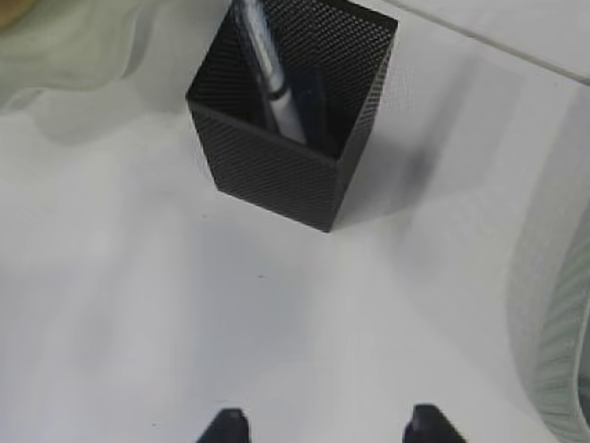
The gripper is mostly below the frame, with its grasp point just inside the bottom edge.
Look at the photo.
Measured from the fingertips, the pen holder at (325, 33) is 25.0 cm away.
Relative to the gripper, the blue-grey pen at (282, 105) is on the left.
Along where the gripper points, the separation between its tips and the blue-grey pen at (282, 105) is 23.2 cm.
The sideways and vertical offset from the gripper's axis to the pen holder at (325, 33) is 0.5 cm right and 4.7 cm up.
